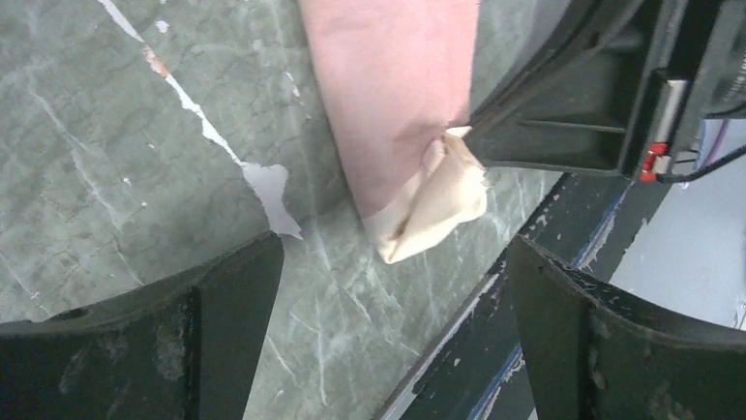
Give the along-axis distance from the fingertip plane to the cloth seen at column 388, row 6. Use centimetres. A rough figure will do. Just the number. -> 9
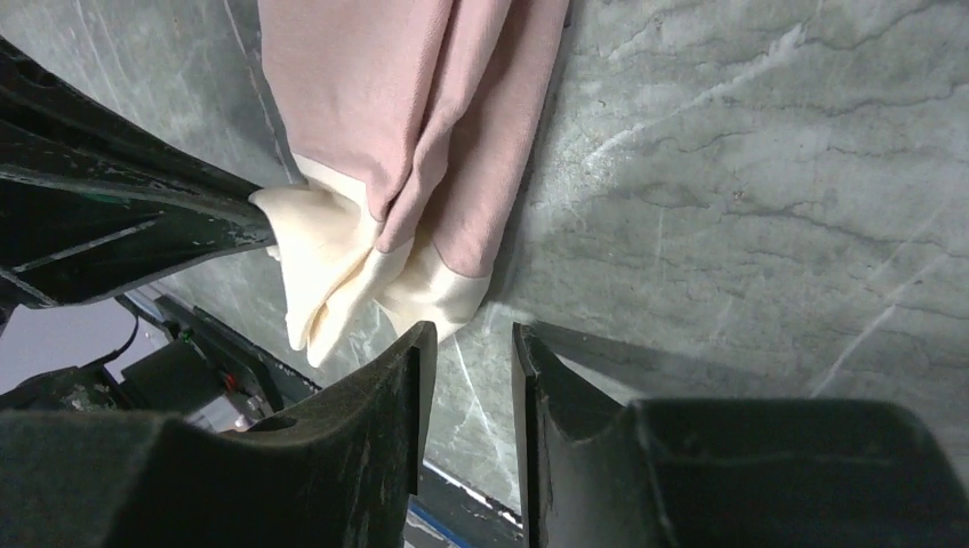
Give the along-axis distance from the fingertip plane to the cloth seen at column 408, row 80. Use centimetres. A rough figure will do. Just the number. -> 2
